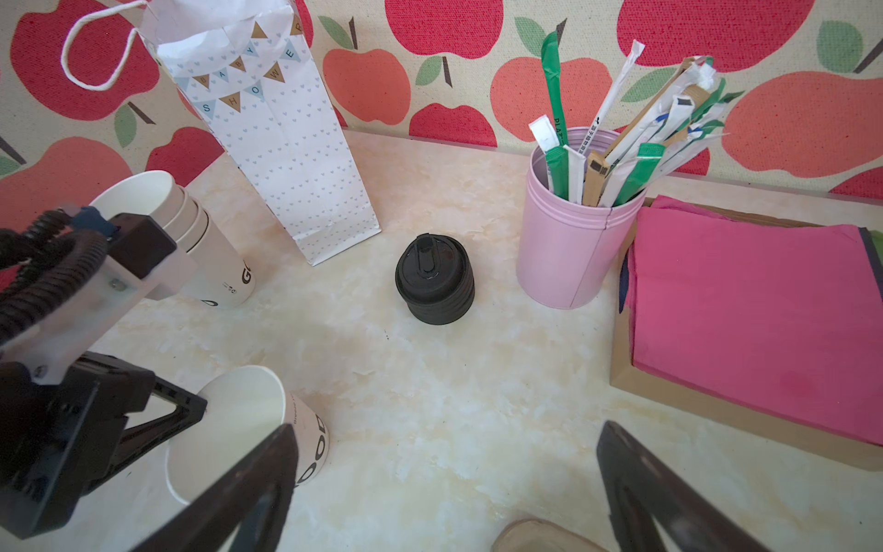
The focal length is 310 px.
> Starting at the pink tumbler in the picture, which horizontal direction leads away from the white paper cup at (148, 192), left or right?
Right
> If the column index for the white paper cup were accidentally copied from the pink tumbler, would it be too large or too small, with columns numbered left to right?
Too large
